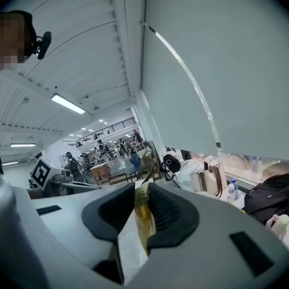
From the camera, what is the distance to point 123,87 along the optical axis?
239.0cm

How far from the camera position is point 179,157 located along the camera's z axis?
151.8 cm

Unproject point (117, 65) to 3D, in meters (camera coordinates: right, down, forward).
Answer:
(-0.631, -1.833, 1.505)

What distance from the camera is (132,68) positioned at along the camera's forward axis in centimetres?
148.5

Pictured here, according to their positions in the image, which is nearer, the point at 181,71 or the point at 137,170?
the point at 181,71

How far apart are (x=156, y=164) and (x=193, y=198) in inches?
96.29

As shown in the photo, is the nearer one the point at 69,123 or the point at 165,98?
the point at 165,98

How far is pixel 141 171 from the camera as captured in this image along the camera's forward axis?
1666 mm

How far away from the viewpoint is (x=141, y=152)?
2461 mm

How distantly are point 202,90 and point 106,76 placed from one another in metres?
2.241

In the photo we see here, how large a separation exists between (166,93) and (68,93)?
237.1 centimetres

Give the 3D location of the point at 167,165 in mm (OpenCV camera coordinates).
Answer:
(404, 365, 1468)

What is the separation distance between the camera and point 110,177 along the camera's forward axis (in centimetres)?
322.0

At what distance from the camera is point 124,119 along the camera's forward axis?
14.697 feet

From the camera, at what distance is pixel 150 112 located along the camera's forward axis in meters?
2.302

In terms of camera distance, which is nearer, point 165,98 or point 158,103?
point 165,98

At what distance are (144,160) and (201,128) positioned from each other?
182.1cm
